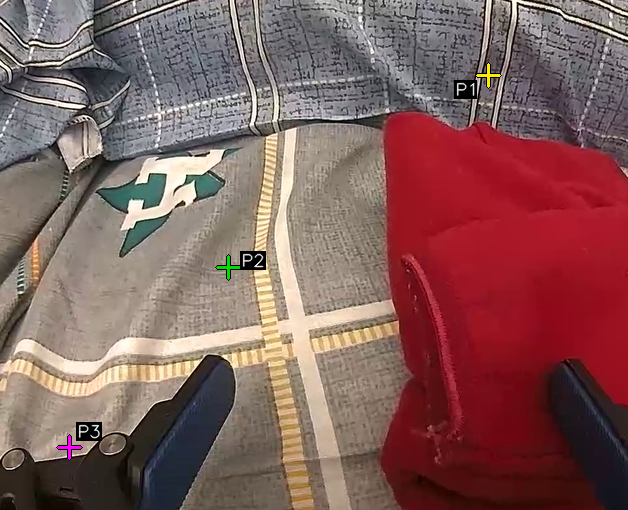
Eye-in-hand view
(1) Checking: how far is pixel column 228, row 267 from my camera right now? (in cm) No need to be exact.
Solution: 17 cm, roughly.
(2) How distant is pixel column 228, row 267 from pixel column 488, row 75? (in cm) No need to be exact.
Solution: Approximately 17 cm.
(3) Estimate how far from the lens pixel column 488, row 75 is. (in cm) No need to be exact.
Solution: Close to 20 cm.
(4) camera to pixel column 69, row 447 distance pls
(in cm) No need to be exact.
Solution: It's roughly 12 cm from the lens.
